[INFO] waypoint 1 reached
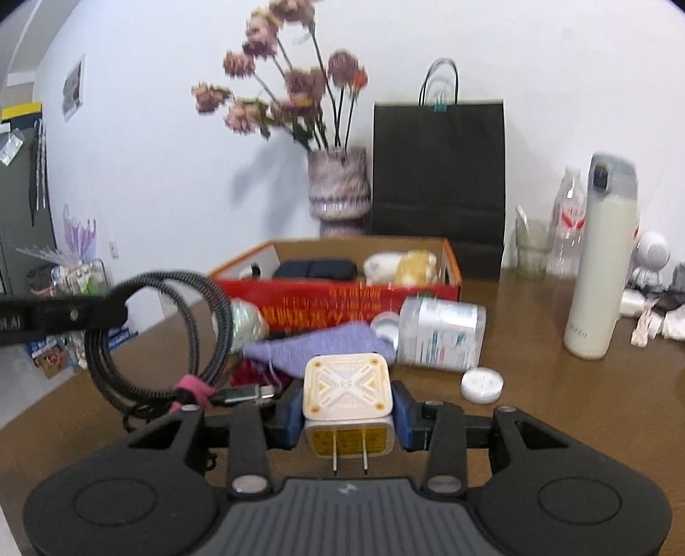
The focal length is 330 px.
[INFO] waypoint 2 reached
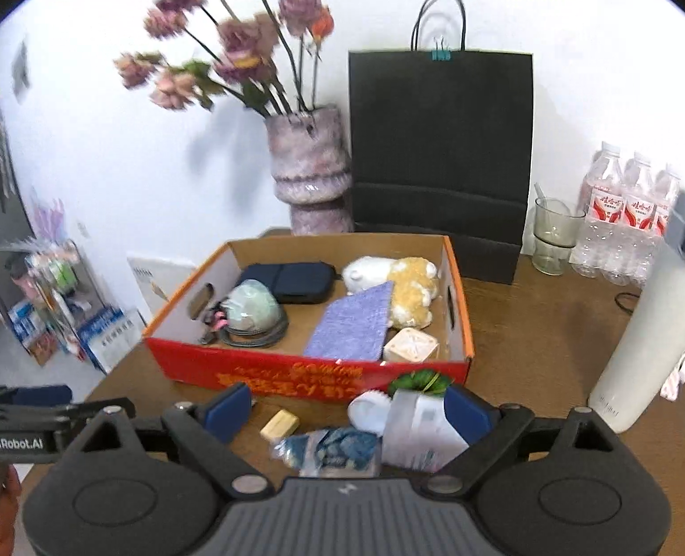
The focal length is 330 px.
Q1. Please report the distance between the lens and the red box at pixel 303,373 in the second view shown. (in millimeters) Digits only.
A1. 273

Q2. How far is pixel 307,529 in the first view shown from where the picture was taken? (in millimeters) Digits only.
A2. 41

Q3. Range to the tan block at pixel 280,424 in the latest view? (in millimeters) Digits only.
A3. 274

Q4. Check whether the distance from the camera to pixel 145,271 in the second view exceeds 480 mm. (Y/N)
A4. Y

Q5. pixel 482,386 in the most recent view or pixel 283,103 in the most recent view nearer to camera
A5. pixel 482,386 in the most recent view

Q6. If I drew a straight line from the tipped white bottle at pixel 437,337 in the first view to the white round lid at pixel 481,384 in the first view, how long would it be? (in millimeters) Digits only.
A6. 62

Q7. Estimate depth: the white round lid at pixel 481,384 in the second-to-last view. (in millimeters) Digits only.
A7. 274

